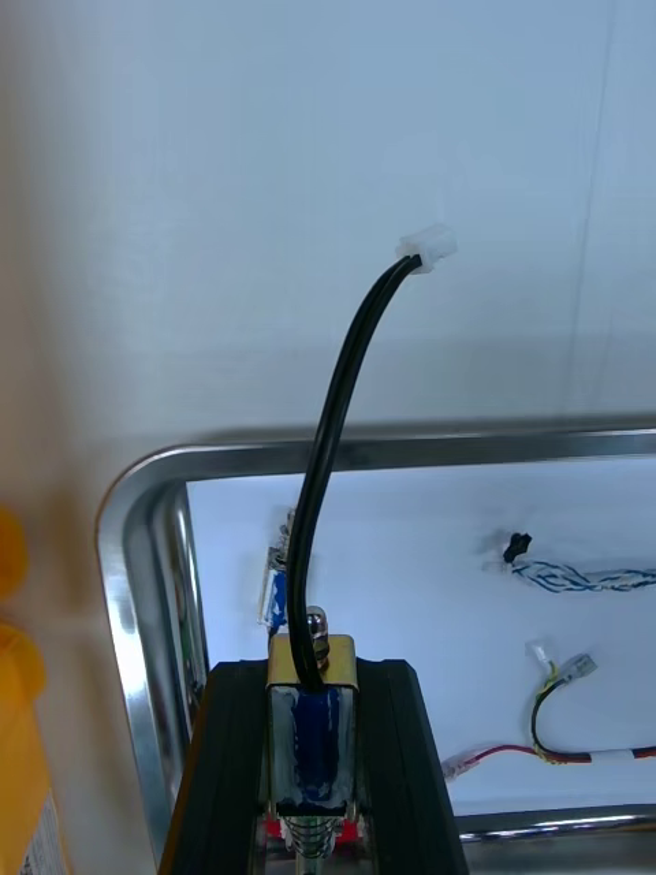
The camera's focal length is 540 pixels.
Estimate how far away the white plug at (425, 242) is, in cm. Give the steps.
True size ≈ 1.2 cm
Opposite edges: (417, 232), (438, 259)
Size in pixels = √((438 - 417)² + (259 - 232)²) = 34 px
Depth = focal length · true size / size in pixels = 540 · 1.2 / 34 = 19.1 cm
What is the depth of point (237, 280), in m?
0.195
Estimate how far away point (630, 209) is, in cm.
19.6
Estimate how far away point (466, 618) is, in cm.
24.6
